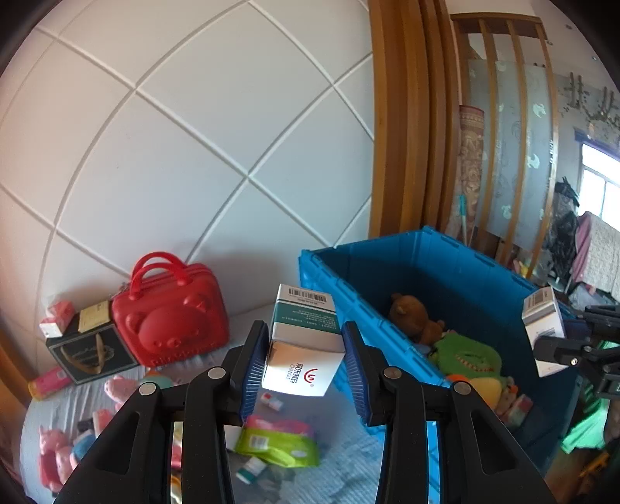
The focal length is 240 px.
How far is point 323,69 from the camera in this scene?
58.0 cm

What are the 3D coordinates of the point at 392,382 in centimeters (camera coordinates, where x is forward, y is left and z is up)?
(7.2, -3.0, -4.1)

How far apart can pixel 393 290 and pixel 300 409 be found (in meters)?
0.420

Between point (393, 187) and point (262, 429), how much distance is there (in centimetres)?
82.4

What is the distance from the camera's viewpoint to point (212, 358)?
0.606 metres

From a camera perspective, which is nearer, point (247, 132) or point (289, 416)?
point (289, 416)

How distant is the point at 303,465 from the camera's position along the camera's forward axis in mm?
335

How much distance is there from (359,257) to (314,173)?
0.339 metres

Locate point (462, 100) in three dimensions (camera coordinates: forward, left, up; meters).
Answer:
(1.005, -0.996, 1.045)

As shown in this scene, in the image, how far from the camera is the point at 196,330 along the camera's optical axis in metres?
0.542

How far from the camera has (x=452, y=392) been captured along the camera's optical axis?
6.2 centimetres

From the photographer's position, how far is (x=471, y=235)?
1.146 metres

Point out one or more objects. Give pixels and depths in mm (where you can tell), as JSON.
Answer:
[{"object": "box", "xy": [304, 342], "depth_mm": 104}, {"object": "wooden screen", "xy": [503, 128]}, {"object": "window", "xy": [600, 182]}, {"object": "black gift bag", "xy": [90, 351]}]

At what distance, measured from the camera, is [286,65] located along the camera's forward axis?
52.6cm

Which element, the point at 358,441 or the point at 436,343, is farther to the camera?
the point at 436,343

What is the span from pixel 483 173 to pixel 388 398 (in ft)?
5.265

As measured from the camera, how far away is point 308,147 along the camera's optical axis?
0.686 metres

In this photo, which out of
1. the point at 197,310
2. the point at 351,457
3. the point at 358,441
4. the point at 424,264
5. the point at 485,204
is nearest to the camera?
the point at 351,457
